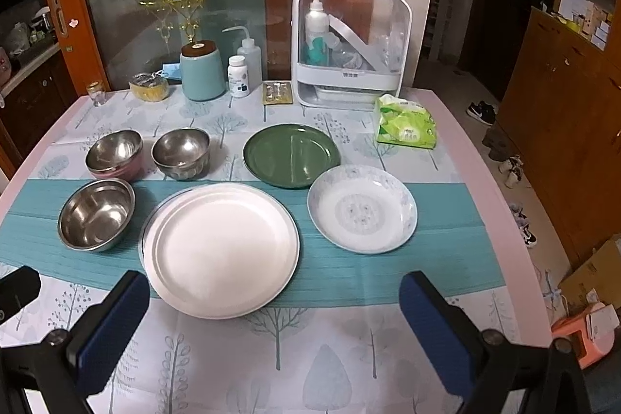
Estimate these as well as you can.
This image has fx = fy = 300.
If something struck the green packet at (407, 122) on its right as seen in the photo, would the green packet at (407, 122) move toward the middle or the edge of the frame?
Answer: The middle.
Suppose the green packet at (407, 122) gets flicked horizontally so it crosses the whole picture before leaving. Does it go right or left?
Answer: Left.
